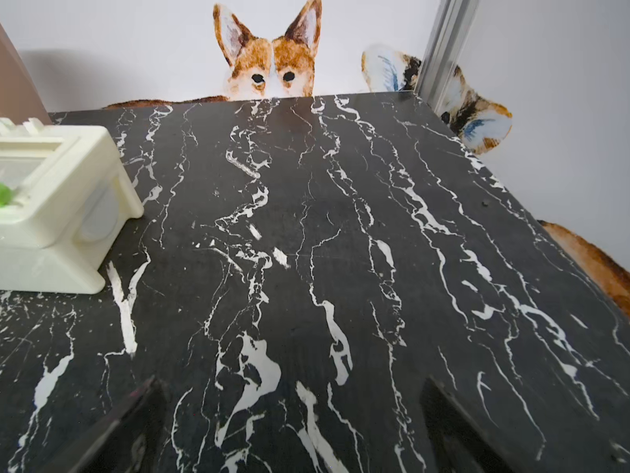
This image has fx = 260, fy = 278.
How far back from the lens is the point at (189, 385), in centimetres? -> 15.3 cm
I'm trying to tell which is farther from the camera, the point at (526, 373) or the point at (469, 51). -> the point at (469, 51)
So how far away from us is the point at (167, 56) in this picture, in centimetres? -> 35.7 cm
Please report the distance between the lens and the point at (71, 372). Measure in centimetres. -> 15.1 cm
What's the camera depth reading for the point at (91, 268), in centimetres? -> 17.5 cm
